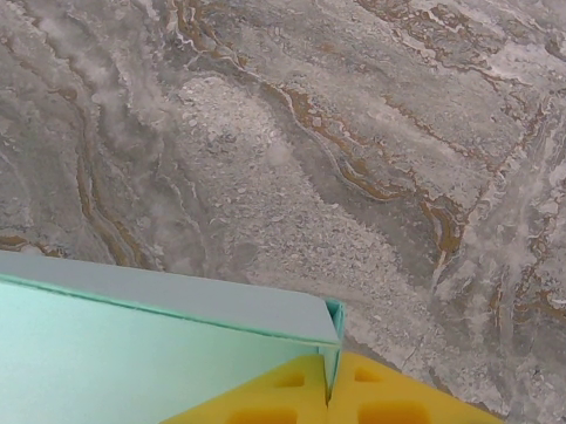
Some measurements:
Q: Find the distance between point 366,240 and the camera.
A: about 22.4 cm
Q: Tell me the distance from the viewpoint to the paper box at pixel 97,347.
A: about 9.9 cm
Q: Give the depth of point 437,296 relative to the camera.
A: about 21.6 cm
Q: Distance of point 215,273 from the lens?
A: about 21.6 cm
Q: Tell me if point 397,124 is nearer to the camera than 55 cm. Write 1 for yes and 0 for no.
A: 1
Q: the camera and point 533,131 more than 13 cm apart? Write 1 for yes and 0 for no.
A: 1
